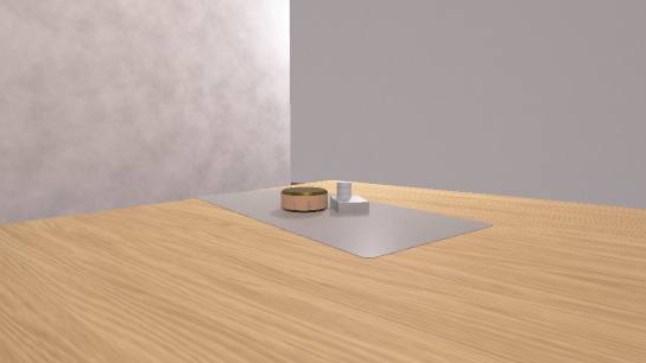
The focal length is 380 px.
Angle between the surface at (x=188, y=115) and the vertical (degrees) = 0
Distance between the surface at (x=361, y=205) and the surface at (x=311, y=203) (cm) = 9
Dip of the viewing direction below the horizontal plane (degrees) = 7
